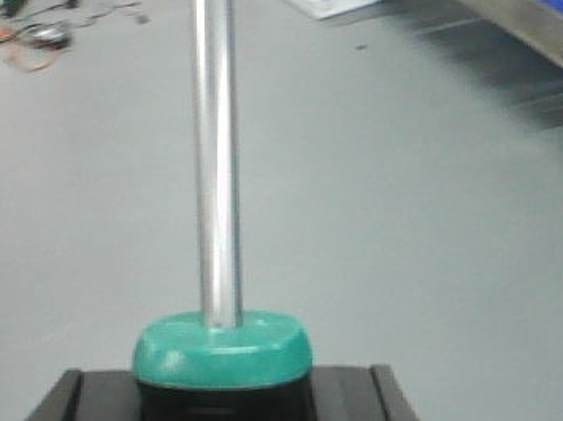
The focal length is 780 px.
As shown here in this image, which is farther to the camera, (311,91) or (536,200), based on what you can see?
(311,91)

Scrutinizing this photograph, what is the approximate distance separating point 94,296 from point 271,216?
19.12 inches

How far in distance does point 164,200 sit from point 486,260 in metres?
0.791

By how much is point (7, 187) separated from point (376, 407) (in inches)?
81.16

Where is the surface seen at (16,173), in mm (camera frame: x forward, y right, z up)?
(2082, -713, 101)

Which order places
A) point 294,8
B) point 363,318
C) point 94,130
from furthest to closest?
point 294,8
point 94,130
point 363,318

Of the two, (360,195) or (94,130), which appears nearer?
(360,195)

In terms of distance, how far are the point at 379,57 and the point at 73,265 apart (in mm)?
1299

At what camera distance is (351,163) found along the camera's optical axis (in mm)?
2115

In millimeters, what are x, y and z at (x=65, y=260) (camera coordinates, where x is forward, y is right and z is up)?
(1797, -500, -117)

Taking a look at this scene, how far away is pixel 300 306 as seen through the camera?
1.684 metres

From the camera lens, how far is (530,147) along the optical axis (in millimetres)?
2165

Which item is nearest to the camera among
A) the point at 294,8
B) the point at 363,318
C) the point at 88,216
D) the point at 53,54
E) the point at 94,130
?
the point at 363,318

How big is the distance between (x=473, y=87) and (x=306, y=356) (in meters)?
2.429

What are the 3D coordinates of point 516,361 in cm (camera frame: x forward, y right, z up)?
(156.7, 45.5, -29.6)

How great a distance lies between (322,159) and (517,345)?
0.762 meters

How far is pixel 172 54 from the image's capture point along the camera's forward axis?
2.641m

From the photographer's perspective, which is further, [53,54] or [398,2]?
[398,2]

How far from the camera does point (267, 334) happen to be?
0.335 ft

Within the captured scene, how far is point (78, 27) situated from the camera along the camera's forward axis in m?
2.819

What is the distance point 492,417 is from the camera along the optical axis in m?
1.462

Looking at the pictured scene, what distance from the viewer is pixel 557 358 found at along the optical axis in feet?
5.167

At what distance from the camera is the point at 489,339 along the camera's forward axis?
63.53 inches
